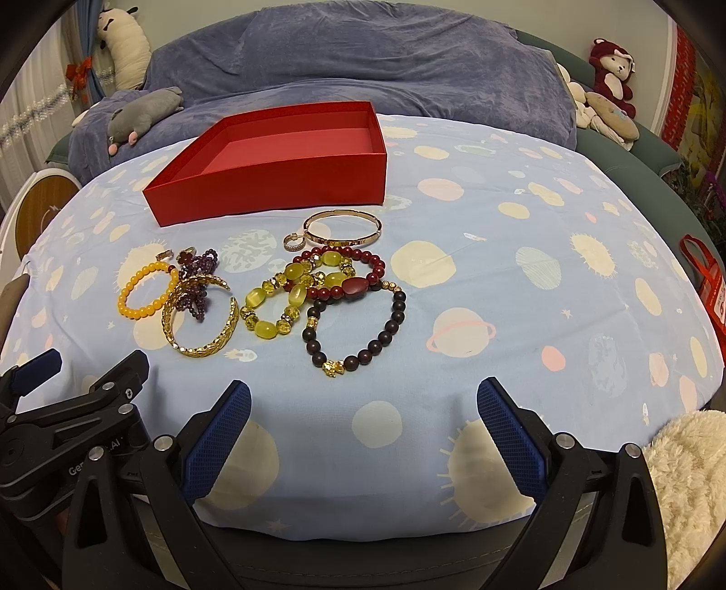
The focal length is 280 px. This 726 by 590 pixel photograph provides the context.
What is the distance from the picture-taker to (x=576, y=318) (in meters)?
0.17

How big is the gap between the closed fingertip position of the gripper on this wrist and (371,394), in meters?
0.01

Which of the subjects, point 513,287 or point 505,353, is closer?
point 505,353

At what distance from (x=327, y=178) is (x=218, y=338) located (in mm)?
152

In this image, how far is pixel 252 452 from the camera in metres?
0.12

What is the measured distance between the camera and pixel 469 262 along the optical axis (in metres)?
0.20

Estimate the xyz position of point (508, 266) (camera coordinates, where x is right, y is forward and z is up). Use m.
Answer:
(0.112, 0.198, 0.030)

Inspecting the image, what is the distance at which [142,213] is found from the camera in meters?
0.26

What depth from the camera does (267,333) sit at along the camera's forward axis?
0.16 metres

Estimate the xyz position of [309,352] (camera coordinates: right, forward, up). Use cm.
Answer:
(-3.1, 15.4, -2.6)

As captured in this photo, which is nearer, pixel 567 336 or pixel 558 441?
pixel 558 441

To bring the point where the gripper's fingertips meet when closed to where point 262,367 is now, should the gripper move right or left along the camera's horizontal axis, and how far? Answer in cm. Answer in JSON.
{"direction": "left", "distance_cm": 5.9}

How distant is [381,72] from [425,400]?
1.32 metres

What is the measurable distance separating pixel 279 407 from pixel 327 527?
0.07m

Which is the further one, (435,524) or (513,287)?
(513,287)

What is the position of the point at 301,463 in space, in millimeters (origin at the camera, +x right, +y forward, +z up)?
(-30, 118, -76)

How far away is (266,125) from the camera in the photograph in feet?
1.19

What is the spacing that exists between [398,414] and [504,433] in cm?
6.0

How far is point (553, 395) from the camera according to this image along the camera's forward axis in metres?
0.14

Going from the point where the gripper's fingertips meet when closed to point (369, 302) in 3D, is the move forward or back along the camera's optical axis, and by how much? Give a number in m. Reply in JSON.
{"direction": "forward", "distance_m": 0.048}

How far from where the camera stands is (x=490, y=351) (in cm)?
15.5

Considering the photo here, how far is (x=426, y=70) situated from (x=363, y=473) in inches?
54.90

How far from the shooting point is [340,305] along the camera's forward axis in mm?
175

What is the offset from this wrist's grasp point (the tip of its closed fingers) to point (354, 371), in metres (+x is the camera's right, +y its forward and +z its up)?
(-0.007, 0.020, 0.001)

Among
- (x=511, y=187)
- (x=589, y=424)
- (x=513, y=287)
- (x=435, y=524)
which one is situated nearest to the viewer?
(x=435, y=524)

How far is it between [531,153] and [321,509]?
0.55m

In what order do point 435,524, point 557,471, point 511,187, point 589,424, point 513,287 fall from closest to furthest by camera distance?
point 557,471, point 435,524, point 589,424, point 513,287, point 511,187
